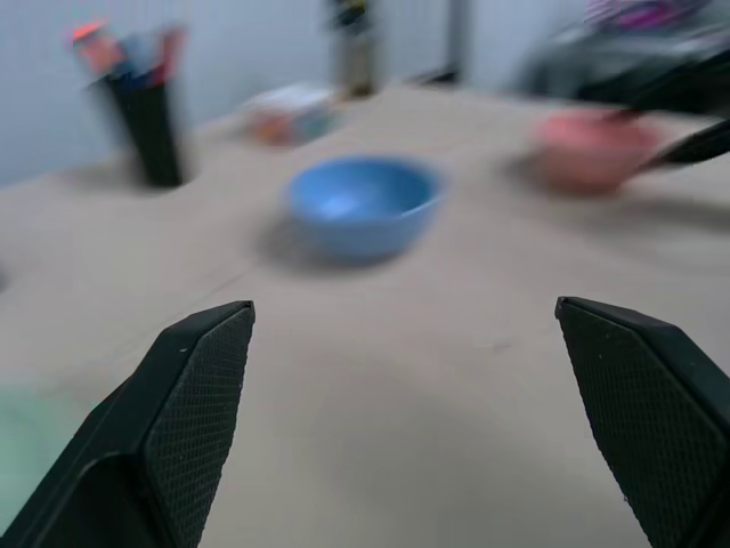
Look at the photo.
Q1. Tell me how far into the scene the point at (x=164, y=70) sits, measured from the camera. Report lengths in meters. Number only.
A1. 0.491

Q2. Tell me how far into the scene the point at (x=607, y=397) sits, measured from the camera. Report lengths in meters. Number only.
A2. 0.082

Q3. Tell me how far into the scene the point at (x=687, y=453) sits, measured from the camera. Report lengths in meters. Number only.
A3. 0.062

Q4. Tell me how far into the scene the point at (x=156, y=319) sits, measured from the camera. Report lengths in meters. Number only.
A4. 0.352

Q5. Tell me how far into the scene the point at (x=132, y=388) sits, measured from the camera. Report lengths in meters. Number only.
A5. 0.064

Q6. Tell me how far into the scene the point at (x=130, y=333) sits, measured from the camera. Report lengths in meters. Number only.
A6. 0.338

